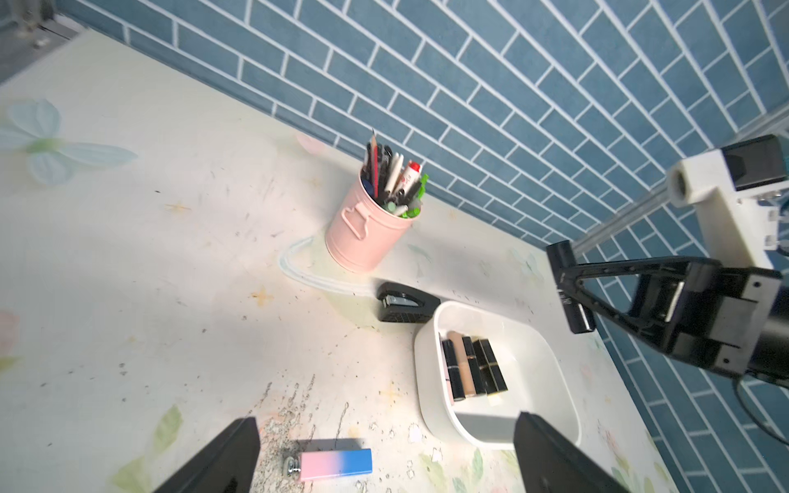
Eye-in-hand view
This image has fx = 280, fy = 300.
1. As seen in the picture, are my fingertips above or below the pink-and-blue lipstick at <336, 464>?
above
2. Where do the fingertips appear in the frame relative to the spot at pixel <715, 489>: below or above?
above
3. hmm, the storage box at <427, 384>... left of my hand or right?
right
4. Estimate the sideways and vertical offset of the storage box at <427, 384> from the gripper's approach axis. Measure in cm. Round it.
right by 5, then down by 18
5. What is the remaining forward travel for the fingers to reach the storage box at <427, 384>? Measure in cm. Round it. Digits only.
17
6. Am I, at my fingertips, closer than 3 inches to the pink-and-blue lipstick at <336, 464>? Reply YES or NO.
NO
